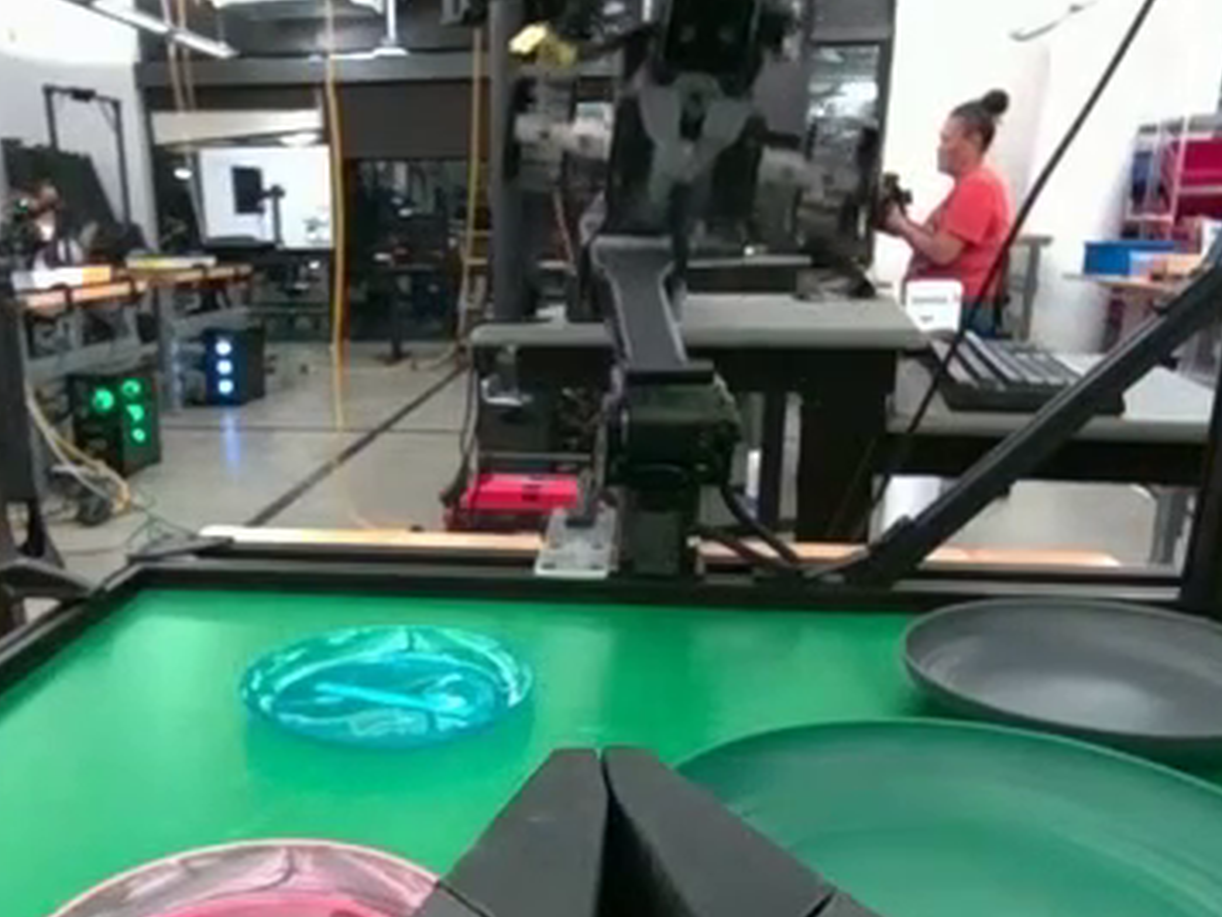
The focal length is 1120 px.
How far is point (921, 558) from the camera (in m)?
0.799
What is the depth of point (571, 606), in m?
0.799
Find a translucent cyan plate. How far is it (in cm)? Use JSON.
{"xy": [399, 685], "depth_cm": 63.7}
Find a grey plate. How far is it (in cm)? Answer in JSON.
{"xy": [1131, 678], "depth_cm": 64.5}
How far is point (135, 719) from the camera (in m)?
0.623
